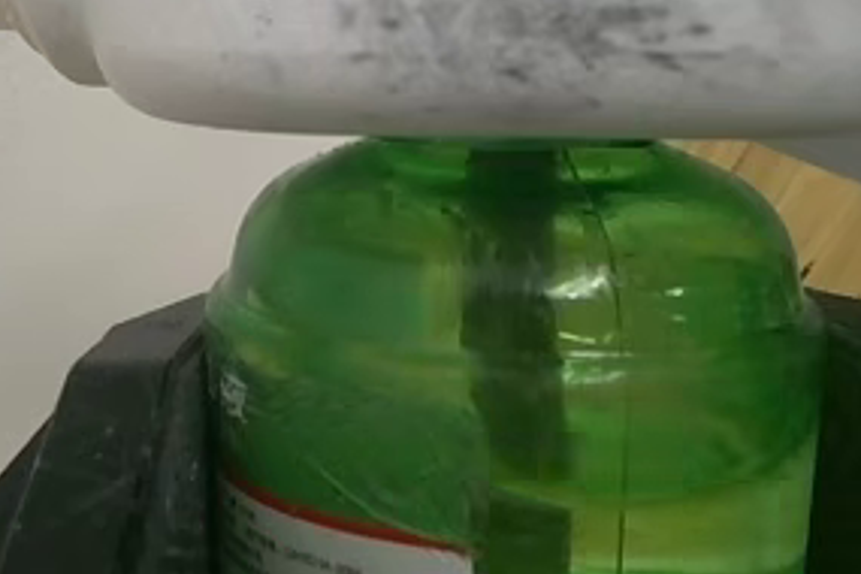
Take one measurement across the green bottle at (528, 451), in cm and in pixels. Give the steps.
Real span ≈ 3.7 cm
Edge pixels: (219, 451), (811, 451)
Span in the image = 811 - 219 = 592 px
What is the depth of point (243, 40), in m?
0.06
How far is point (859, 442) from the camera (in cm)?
7.4
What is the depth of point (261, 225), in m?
0.07
